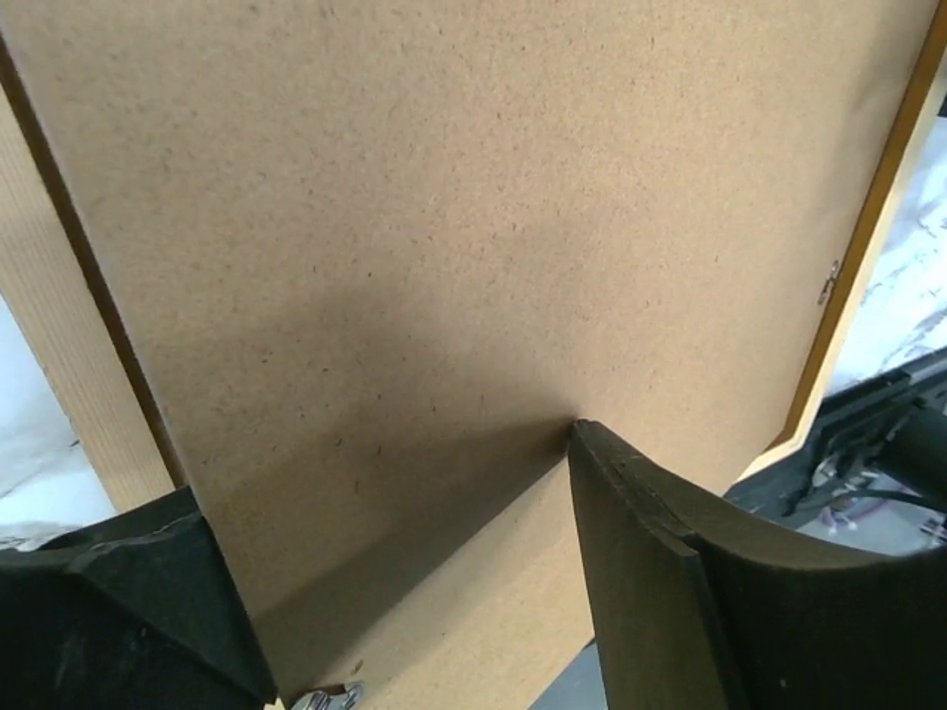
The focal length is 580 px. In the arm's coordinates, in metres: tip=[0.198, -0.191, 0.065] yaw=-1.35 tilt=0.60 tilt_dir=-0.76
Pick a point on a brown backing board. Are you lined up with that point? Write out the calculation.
Brown backing board: at (403, 237)
Spot straight below the gripper: (452, 435)
Offset right in the picture ~ -0.017 m
Offset up in the picture ~ 0.062 m
Picture right, in the arm's axes = (cos(yaw), sin(yaw)) = (cos(-1.35), sin(-1.35)) = (0.219, -0.976)
Picture up, in the arm's axes = (-sin(yaw), cos(yaw)) = (0.976, 0.219)
Move = offset right * picture right + offset up * picture up = -0.017 * (0.219, -0.976) + 0.062 * (0.976, 0.219) = (0.057, 0.030) m
Target = tip + move = (0.198, -0.191) + (0.057, 0.030) = (0.255, -0.161) m
Length of the move = sqrt(0.057**2 + 0.030**2) = 0.064 m
Lined up (within 0.02 m)? 0.064 >= 0.02, so no
